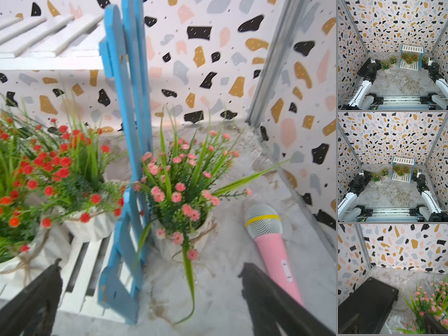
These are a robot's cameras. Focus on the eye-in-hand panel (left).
Operator: Would you say the microphone at pixel (271, 250) is less than 0.5 metres from the gripper's fingertips?
A. No
B. Yes
Robot: B
